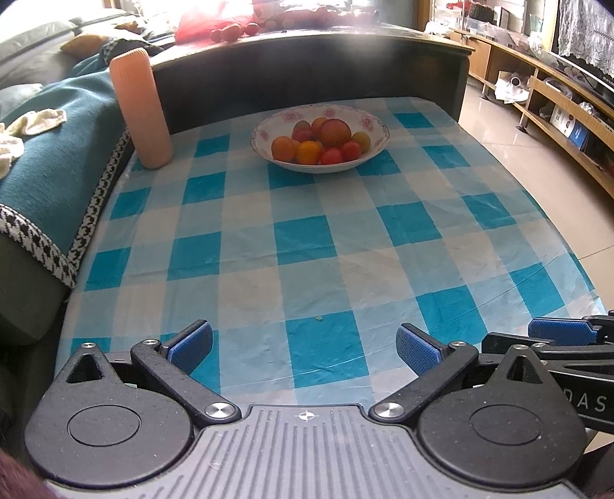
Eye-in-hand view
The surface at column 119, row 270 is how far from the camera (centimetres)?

Its depth is about 26.7 centimeters.

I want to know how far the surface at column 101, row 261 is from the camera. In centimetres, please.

Looks like 27.4 centimeters.

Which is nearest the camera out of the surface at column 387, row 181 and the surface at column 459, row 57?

The surface at column 387, row 181 is the nearer one.

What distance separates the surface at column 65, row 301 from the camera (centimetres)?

Somewhere near 23.8 centimeters.

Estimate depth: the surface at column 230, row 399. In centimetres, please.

I'd say 19.0 centimeters.

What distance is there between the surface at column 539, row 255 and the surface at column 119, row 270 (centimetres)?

Somewhere around 46.6 centimeters.

